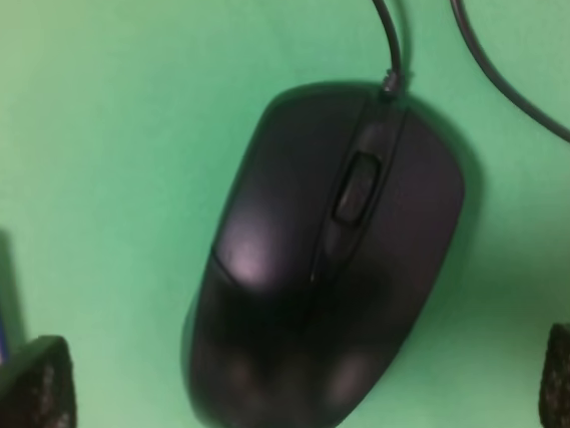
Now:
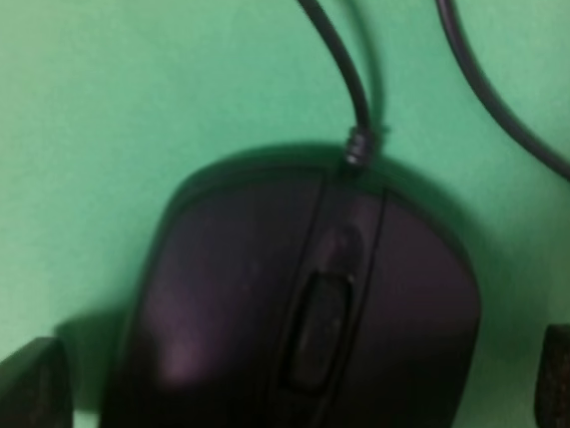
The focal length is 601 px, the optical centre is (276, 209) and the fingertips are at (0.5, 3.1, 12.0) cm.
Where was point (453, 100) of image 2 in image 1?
[457, 60]
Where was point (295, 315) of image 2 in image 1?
[346, 176]
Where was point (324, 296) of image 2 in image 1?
[362, 166]
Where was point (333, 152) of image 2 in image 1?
[374, 85]
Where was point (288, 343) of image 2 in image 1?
[341, 194]
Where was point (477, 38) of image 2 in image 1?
[475, 18]
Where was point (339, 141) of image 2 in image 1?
[379, 80]
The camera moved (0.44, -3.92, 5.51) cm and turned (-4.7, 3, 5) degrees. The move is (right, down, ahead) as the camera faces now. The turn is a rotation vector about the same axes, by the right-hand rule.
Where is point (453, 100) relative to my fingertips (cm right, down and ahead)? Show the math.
Same point in image 1: (457, 60)
Lens distortion: small
Corrected for the turn = (457, 60) rotated by (4.7, -3, -5) degrees = (411, -5)
Disparity in y = -5 - 100 = -105 px
Pixels from centre = -5 - 209 = -214 px
Depth = (focal length · move down - pixels from centre · move ahead) / disparity = (601 · (-3.92) - (-214) · 5.51) / (-105) = (-2355.92 - (-1179.14)) / (-105) = -1176.78 / (-105) = 11.2 cm
Right of the camera = (x - centre x) · depth / focal length = (453 - 276) · 11.2 / 601 = 3.3 cm
Down from the camera = (y - centre y) · depth / focal length = (100 - 209) · 11.2 / 601 = -2.0 cm
From the fingertips = (right, down, depth) - fingertips = (3.3, -2.0, 11.2) - (0.5, 3.1, 12.0) = (2.8, -5.1, -0.8) cm
Between the fingers? no
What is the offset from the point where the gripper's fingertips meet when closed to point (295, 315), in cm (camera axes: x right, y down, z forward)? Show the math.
Same point in image 1: (346, 176)
Lens distortion: small
Corrected for the turn = (346, 176) rotated by (4.7, -3, -5) degrees = (309, 122)
Disparity in y = 122 - 315 = -193 px
Pixels from centre = 122 - 209 = -87 px
Depth = (focal length · move down - pixels from centre · move ahead) / disparity = (601 · (-3.92) - (-87) · 5.51) / (-193) = (-2355.92 - (-479.37)) / (-193) = -1876.55 / (-193) = 9.7 cm
Right of the camera = (x - centre x) · depth / focal length = (295 - 276) · 9.7 / 601 = 0.3 cm
Down from the camera = (y - centre y) · depth / focal length = (315 - 209) · 9.7 / 601 = 1.7 cm
From the fingertips = (right, down, depth) - fingertips = (0.3, 1.7, 9.7) - (0.5, 3.1, 12.0) = (-0.2, -1.4, -2.3) cm
Between the fingers? no
